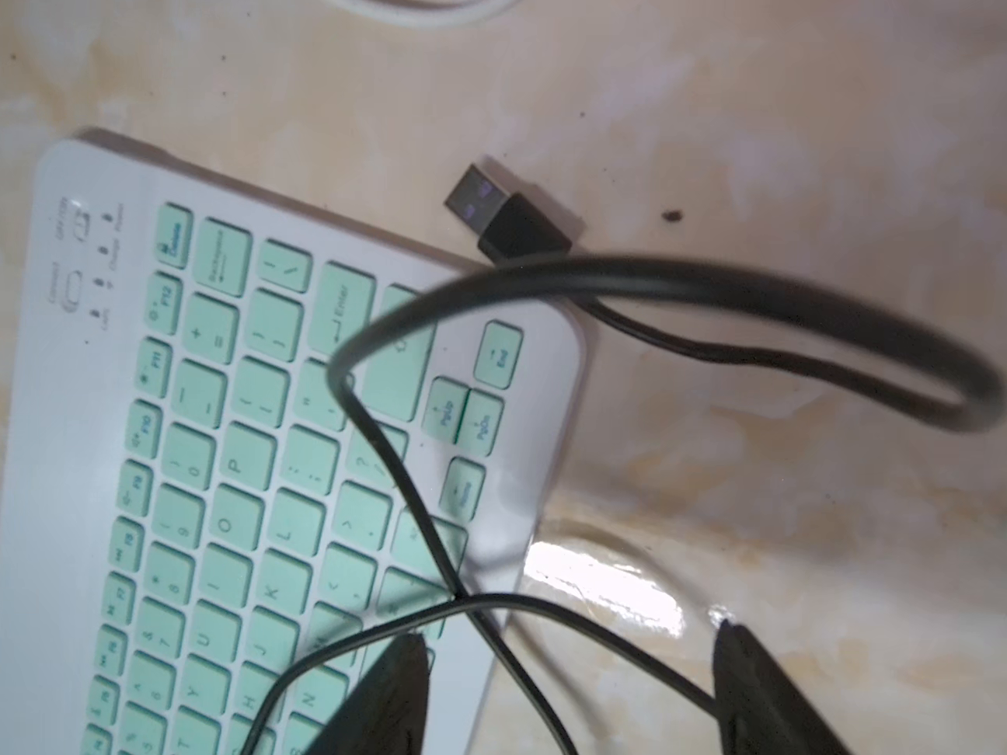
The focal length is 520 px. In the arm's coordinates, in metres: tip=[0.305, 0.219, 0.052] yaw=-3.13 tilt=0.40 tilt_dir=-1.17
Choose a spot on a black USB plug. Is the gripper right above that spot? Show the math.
Black USB plug: pixel (510, 220)
Going straight down, the gripper lands at: (595, 563)
Gap right in the image ≈ -0.020 m
Gap up in the image ≈ 0.079 m
Image right, in the arm's axes = (cos(yaw), sin(yaw)) = (cos(-3.13), sin(-3.13)) = (-1.000, -0.012)
Image up, in the arm's axes = (-sin(yaw), cos(yaw)) = (0.012, -1.000)
Move = gap right × image right + gap up × image up = -0.020 × (-1.000, -0.012) + 0.079 × (0.012, -1.000) = (0.021, -0.079) m
Target = tip + move = (0.305, 0.219) + (0.021, -0.079) = (0.326, 0.140) m
Length of the move = √(0.021² + (-0.079)²) = 0.082 m
Lined up (within 0.02 m)? 0.082 ≥ 0.02, so no
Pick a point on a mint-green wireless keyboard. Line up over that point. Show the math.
Mint-green wireless keyboard: pixel (229, 482)
Going straight down, the gripper lands at: (595, 563)
Gap right in the image ≈ -0.102 m
Gap up in the image ≈ 0.016 m
Image right, in the arm's axes = (cos(yaw), sin(yaw)) = (cos(-3.13), sin(-3.13)) = (-1.000, -0.012)
Image up, in the arm's axes = (-sin(yaw), cos(yaw)) = (0.012, -1.000)
Move = gap right × image right + gap up × image up = -0.102 × (-1.000, -0.012) + 0.016 × (0.012, -1.000) = (0.102, -0.015) m
Target = tip + move = (0.305, 0.219) + (0.102, -0.015) = (0.407, 0.204) m
Length of the move = √(0.102² + (-0.015)²) = 0.103 m
Lined up before moving (within 0.02 m)? 0.103 ≥ 0.02, so no
